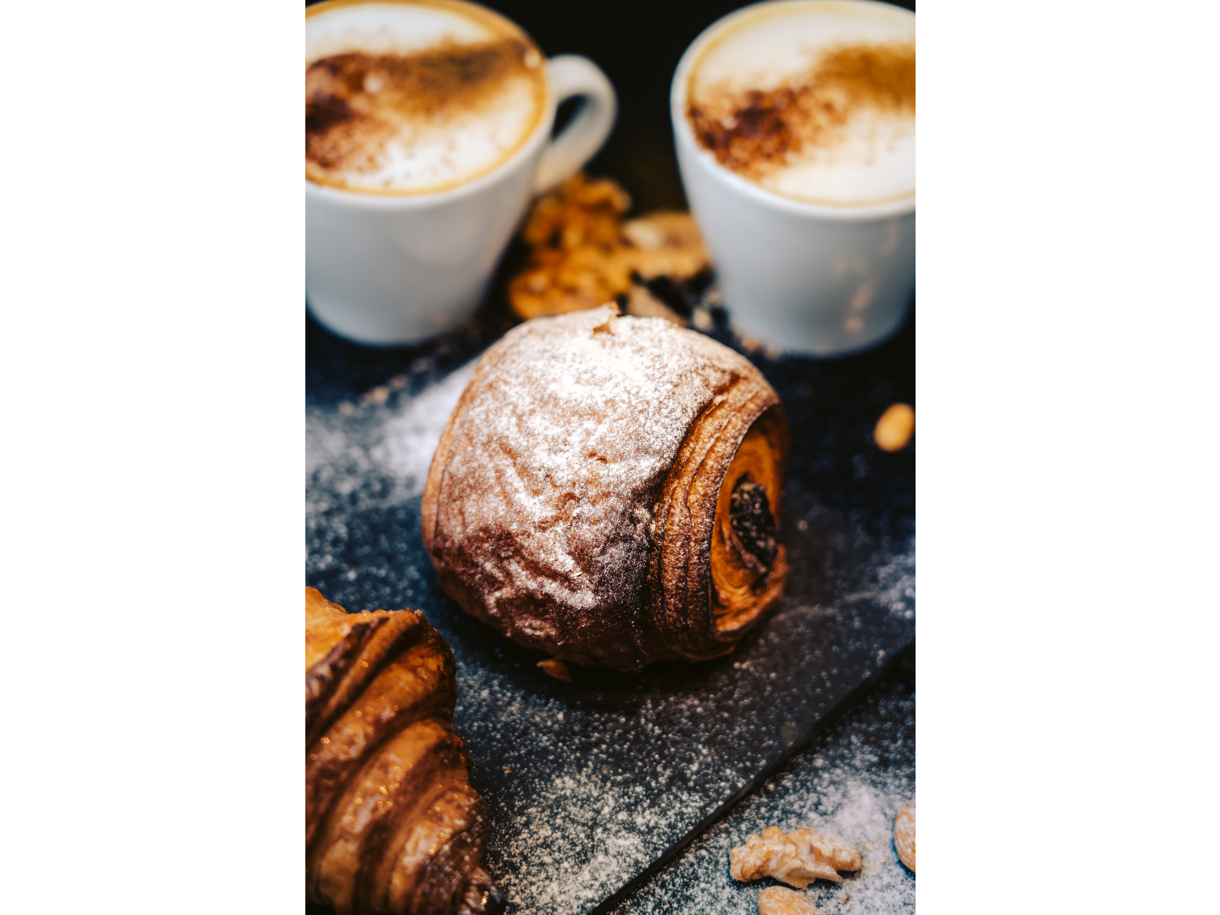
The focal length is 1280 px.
Q: Is the cup handle at x=581, y=124 further away from the camera than the nut fragment at x=792, y=856? True or false?
A: true
Q: how far past the baked pastry spiral at x=612, y=491 is point x=643, y=87, depth-wise
A: approx. 16.5 centimetres
Q: How far is point x=412, y=114 from me, looking through this camera?
A: approx. 36.0 centimetres
Q: Can you tell how far point x=868, y=50 is from the camera?
A: approx. 37.8 centimetres
Q: what is distance of point x=856, y=570 to the camera
A: approx. 34.7 centimetres
